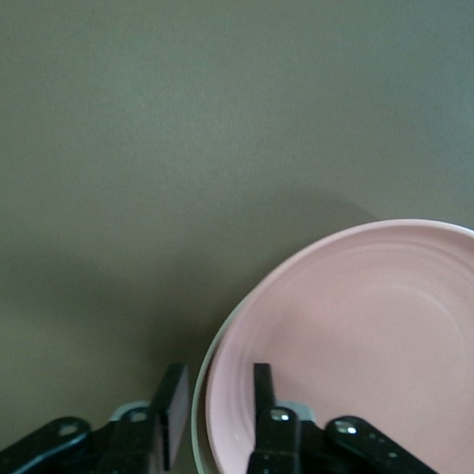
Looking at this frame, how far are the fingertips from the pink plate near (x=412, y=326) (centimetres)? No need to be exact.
about 13cm

